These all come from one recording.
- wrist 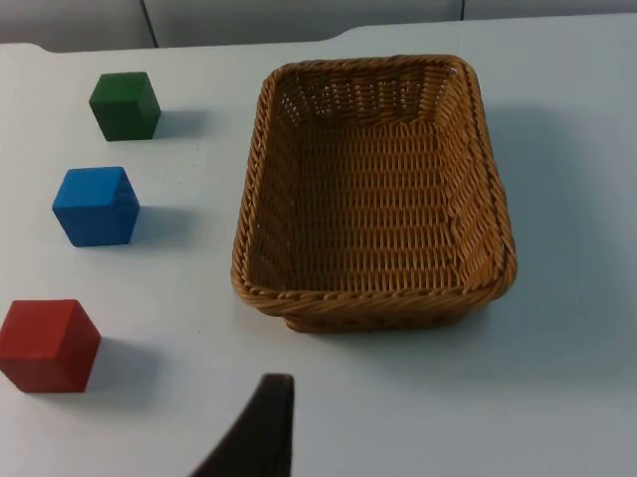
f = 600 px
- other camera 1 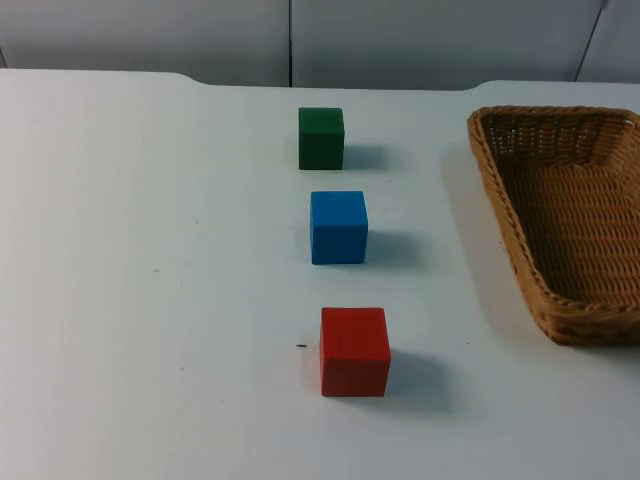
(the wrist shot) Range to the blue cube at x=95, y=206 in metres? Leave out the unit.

0.507

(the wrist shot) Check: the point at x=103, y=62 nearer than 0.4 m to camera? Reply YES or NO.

NO

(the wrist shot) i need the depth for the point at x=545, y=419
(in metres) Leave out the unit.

0.404

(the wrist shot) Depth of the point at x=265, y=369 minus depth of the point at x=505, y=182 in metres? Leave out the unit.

-0.104

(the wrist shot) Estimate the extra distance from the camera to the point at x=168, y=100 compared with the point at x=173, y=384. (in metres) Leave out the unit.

0.238

